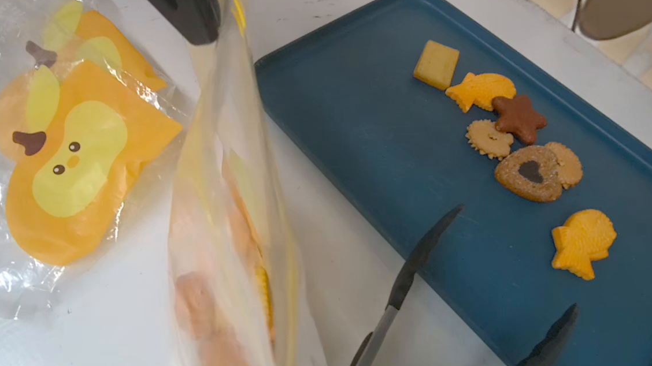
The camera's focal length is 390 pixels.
Operator: On the image's horizontal axis, does the orange cookie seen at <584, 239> fall left or right of the blue tray seen at <380, 129>?
Robot: right
Operator: To get the blue tray seen at <380, 129> to the orange cookie, which way does it have to go in the frame: down or up?
Robot: down
Operator: Is the orange cookie broader than 8.1 centimetres? Reply YES or NO.
Robot: NO
